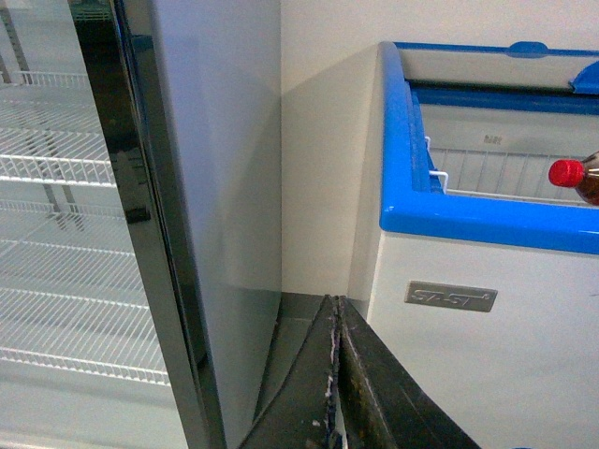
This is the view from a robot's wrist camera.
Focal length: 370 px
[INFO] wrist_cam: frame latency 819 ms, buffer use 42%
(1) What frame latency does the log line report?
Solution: The log line reports a frame latency of 819 ms.
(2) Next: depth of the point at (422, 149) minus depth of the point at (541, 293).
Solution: It's 8.0 cm deeper.
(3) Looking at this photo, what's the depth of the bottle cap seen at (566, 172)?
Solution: About 37.7 cm.
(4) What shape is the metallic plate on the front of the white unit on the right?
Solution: A rectangle.
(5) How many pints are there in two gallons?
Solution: 16 pints.
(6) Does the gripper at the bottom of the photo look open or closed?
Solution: It looks closed.
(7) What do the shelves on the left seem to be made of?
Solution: They seem to be made of white wire, probably coated metal.
